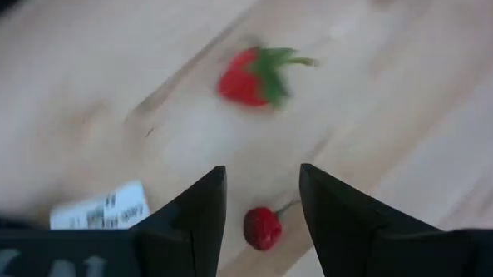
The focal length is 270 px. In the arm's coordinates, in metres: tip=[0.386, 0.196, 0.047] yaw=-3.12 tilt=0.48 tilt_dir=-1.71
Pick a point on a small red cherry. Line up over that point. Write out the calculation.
Small red cherry: pixel (261, 226)
Where the gripper would land: (247, 173)
Error right in the picture: about 0.005 m
Error up in the picture: about -0.027 m
Picture right, in the arm's axes = (cos(yaw), sin(yaw)) = (cos(-3.12), sin(-3.12)) = (-1.000, -0.022)
Picture up, in the arm's axes = (-sin(yaw), cos(yaw)) = (0.022, -1.000)
Move = error right * picture right + error up * picture up = 0.005 * (-1.000, -0.022) + (-0.027) * (0.022, -1.000) = (-0.006, 0.027) m
Target = tip + move = (0.386, 0.196) + (-0.006, 0.027) = (0.380, 0.223) m
Distance to move = sqrt((-0.006)^2 + 0.027^2) = 0.028 m
Lined up before the move (within 0.02 m)? 0.028 >= 0.02, so no
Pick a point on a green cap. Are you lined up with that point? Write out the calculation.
Green cap: pixel (271, 77)
Where the gripper would land: (247, 173)
Error right in the picture: about 0.008 m
Error up in the picture: about 0.047 m
Picture right, in the arm's axes = (cos(yaw), sin(yaw)) = (cos(-3.12), sin(-3.12)) = (-1.000, -0.022)
Picture up, in the arm's axes = (-sin(yaw), cos(yaw)) = (0.022, -1.000)
Move = error right * picture right + error up * picture up = 0.008 * (-1.000, -0.022) + 0.047 * (0.022, -1.000) = (-0.007, -0.047) m
Target = tip + move = (0.386, 0.196) + (-0.007, -0.047) = (0.379, 0.149) m
Distance to move = sqrt((-0.007)^2 + (-0.047)^2) = 0.048 m
Lined up (within 0.02 m)? 0.048 >= 0.02, so no
